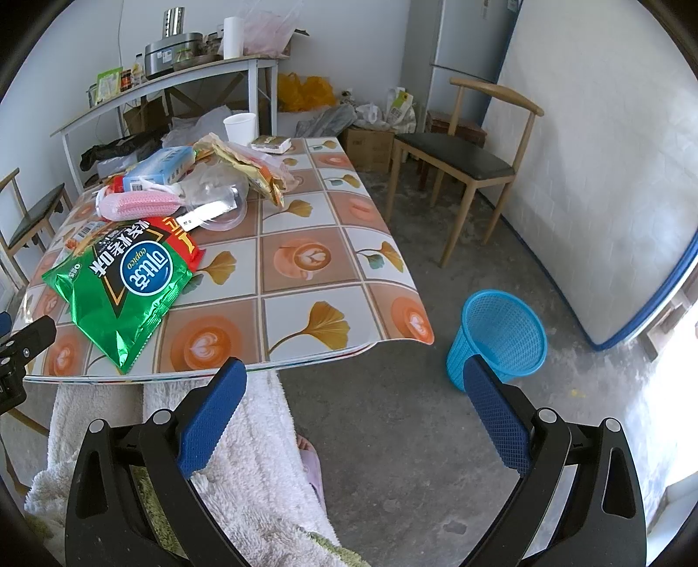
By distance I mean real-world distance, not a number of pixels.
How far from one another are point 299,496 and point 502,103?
183.3 cm

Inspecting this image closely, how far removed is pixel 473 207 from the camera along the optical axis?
1.366 meters

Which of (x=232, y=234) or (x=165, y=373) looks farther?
(x=232, y=234)

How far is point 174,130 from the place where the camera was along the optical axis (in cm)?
100.3

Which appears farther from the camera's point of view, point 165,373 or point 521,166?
point 521,166

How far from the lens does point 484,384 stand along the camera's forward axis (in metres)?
0.090

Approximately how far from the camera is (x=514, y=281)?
3.224ft

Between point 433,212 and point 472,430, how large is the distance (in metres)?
1.017

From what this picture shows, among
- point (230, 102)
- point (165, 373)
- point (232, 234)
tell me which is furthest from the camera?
point (230, 102)

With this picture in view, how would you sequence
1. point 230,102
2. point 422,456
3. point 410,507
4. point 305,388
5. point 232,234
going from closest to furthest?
point 232,234
point 410,507
point 422,456
point 305,388
point 230,102

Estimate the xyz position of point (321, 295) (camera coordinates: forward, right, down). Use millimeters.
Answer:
(238, -31, 8)

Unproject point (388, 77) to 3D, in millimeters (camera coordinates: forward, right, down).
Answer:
(1654, 252, -1655)

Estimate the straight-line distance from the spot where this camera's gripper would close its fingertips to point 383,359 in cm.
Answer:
62.2

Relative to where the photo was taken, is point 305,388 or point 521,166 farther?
point 521,166

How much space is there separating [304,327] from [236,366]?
11.4cm

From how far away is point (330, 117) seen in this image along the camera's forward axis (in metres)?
1.244

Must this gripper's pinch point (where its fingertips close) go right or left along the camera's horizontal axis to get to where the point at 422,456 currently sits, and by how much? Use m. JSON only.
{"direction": "right", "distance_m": 0.159}

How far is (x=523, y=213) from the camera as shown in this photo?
3.796ft

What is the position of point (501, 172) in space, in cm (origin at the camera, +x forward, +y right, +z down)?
(78.1, 50.5, -40.0)

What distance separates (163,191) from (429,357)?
729mm

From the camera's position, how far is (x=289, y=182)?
15.44 inches

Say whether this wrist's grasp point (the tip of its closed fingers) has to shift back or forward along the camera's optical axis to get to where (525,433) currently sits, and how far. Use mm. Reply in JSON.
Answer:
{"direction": "back", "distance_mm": 71}

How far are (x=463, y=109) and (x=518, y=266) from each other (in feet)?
3.708

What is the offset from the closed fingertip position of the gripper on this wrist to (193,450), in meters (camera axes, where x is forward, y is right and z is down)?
(-0.071, -0.050, 0.013)

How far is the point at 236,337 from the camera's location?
0.200 m

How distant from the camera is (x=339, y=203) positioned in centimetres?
35.9

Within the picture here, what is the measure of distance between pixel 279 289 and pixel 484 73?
1.896 m
